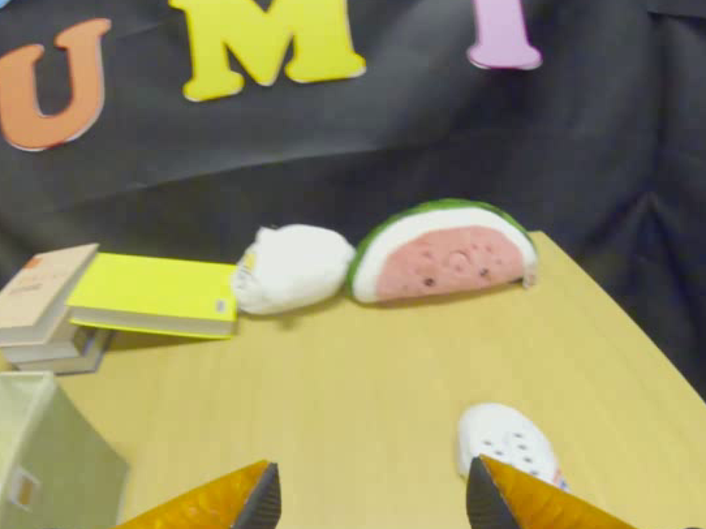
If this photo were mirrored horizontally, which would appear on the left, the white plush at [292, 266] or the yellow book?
The white plush
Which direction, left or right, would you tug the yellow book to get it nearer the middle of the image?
Right
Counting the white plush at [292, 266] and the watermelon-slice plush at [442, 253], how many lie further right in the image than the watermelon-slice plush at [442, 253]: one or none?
None
